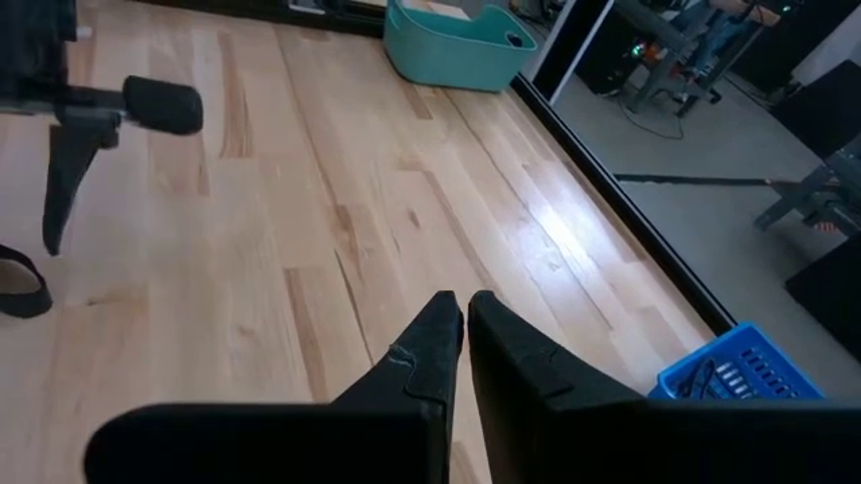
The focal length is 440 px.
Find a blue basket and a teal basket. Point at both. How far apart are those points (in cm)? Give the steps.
Blue basket: pixel (755, 374), depth: about 37.5 cm
Teal basket: pixel (452, 53), depth: about 56.5 cm
Offset in the image plane: about 43.6 cm
Depth offset = 56.5 - 37.5 = 19.0 cm
Straight-line distance = sqrt(offset in the image plane^2 + depth offset^2) = sqrt(43.6^2 + 19.0^2) = 47.6 cm
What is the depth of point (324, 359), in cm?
29.4
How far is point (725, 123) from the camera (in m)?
3.648
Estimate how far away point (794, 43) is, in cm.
368.8
